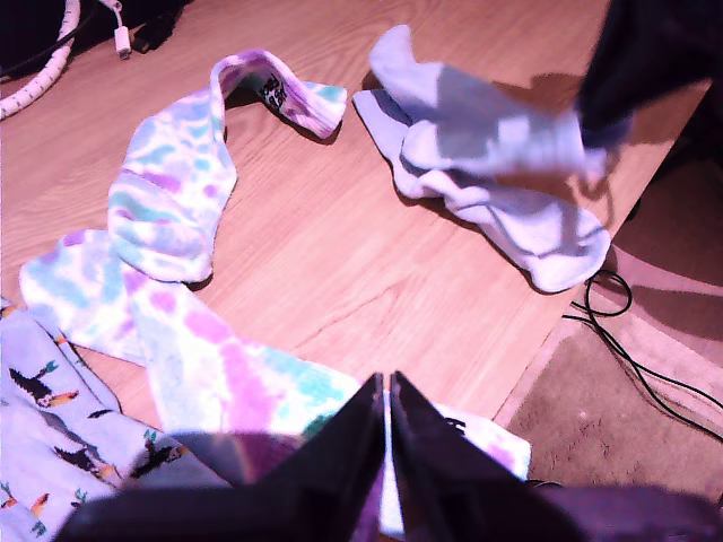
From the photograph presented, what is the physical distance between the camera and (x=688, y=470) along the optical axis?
106.2 centimetres

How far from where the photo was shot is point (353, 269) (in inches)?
13.59

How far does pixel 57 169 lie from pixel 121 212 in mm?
131

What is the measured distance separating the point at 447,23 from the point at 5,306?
0.45 meters

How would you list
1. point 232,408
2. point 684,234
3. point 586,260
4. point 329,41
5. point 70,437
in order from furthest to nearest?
point 684,234 > point 329,41 > point 586,260 > point 232,408 > point 70,437

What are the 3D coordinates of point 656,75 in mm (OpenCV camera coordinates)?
(130, -92, 233)

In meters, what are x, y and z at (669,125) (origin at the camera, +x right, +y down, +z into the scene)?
(0.268, -0.136, 0.460)

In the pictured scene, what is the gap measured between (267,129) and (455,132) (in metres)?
0.15

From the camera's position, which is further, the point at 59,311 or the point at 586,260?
the point at 586,260

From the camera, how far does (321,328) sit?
1.048 ft

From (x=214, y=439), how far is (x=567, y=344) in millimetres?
1067

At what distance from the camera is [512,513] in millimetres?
54

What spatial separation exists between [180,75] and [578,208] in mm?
340

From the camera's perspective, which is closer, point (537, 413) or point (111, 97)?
point (111, 97)

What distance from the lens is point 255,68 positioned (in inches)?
14.97

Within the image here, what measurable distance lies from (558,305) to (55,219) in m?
0.34

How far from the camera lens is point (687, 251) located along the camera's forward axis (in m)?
1.36

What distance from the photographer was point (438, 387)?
0.31 metres

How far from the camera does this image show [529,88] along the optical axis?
0.47 m

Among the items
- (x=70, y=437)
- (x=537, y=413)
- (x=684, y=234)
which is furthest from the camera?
(x=684, y=234)

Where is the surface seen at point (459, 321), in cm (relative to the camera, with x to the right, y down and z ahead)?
(5.9, 2.9, 33.3)

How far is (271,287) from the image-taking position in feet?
1.09

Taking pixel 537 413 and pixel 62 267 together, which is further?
pixel 537 413
